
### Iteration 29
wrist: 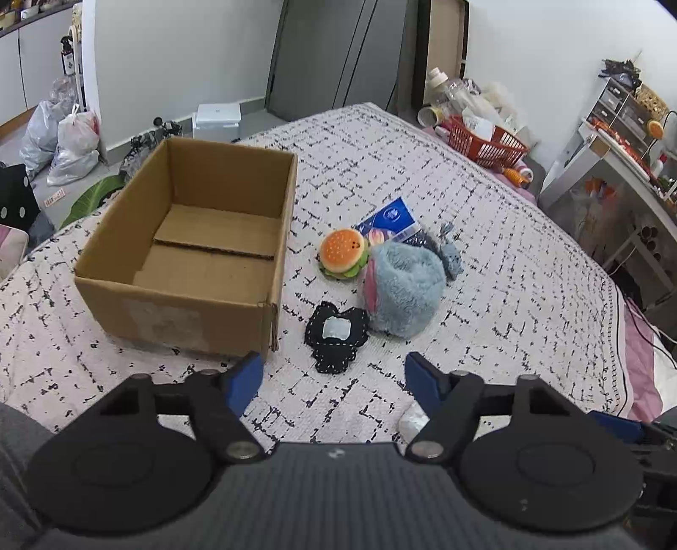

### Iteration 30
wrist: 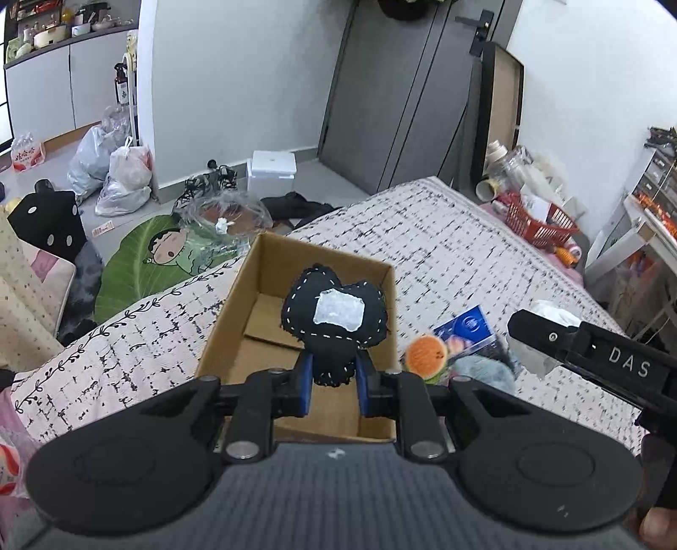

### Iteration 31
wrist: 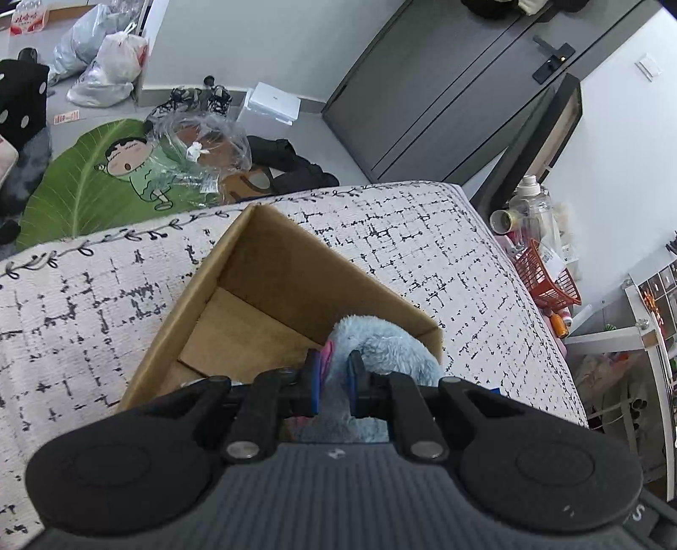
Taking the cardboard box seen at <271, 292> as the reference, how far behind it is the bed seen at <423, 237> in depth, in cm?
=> 19.4
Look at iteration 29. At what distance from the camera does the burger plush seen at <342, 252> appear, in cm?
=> 32.7
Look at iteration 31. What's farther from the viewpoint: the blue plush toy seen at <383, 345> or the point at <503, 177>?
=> point at <503, 177>
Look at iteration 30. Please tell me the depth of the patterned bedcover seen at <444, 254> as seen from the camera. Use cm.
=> 52.2
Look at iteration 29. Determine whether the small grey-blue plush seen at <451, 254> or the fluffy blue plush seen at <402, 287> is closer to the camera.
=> fluffy blue plush
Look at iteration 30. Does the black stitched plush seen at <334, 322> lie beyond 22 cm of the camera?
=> No.
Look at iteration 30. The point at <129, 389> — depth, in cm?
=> 26.8
